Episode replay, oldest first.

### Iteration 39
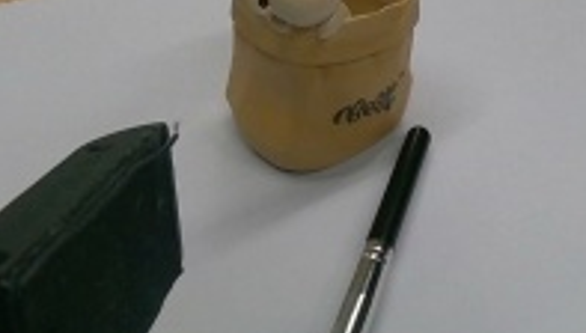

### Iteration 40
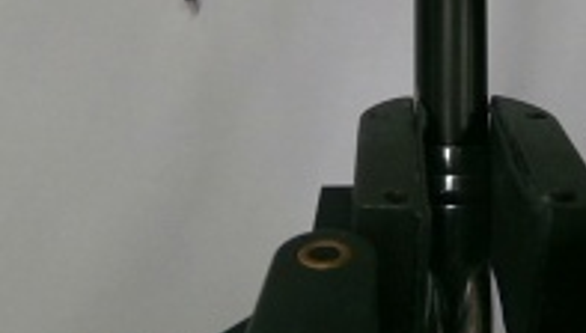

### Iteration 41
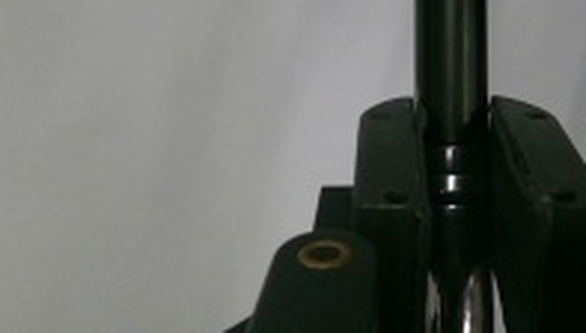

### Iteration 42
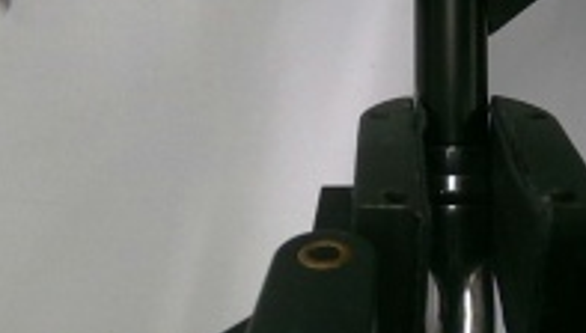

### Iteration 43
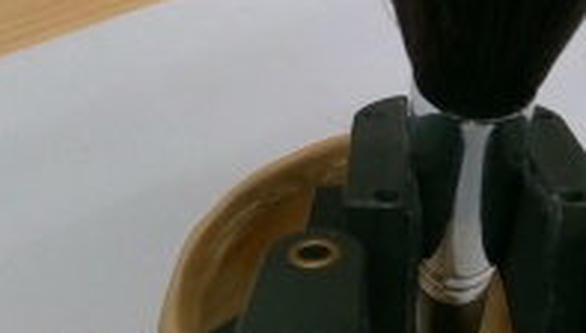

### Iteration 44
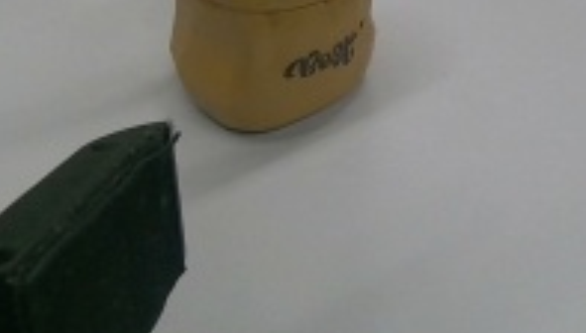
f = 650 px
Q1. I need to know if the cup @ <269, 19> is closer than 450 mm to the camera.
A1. yep

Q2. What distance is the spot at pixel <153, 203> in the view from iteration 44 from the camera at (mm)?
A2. 90 mm

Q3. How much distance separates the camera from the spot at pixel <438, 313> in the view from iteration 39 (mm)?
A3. 241 mm

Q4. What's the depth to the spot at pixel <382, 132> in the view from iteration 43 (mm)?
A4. 94 mm

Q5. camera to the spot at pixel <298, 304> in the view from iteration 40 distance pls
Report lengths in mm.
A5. 63 mm

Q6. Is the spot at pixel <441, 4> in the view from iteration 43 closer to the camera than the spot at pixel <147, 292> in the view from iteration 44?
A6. yep

